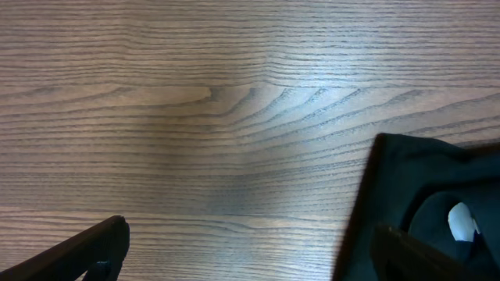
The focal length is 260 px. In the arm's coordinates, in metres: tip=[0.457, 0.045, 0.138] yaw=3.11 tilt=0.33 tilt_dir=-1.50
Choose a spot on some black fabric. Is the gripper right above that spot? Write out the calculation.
Black fabric: pixel (426, 175)
Where the gripper would land: (255, 157)
Error right in the picture: about 0.153 m
Error up in the picture: about -0.012 m
Picture right, in the arm's axes = (cos(yaw), sin(yaw)) = (cos(3.11), sin(3.11)) = (-1.000, 0.032)
Picture up, in the arm's axes = (-sin(yaw), cos(yaw)) = (-0.032, -1.000)
Move = error right * picture right + error up * picture up = 0.153 * (-1.000, 0.032) + (-0.012) * (-0.032, -1.000) = (-0.153, 0.017) m
New position = tip + move = (0.457, 0.045) + (-0.153, 0.017) = (0.304, 0.062) m
Distance to move = sqrt((-0.153)^2 + 0.017^2) = 0.154 m
Lined up (within 0.02 m)? 0.154 >= 0.02, so no
